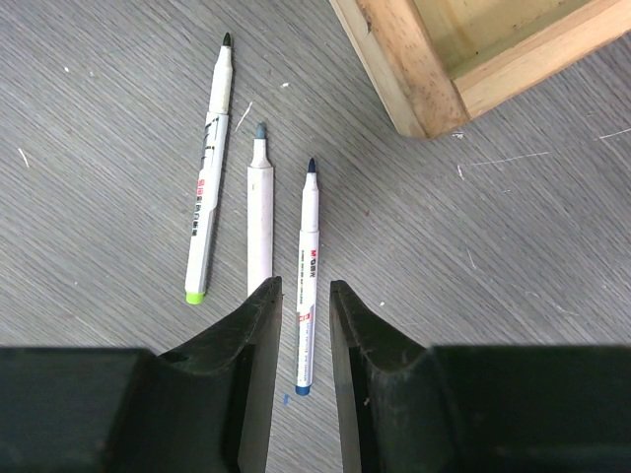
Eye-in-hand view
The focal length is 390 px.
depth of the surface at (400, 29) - 4.9 in
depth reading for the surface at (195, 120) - 7.4 in
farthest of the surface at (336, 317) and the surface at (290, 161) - The surface at (290, 161)
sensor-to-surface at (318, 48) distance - 6.9 in
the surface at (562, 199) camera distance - 7.7 in
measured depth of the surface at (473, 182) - 7.6 in
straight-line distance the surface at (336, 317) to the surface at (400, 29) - 3.7 in
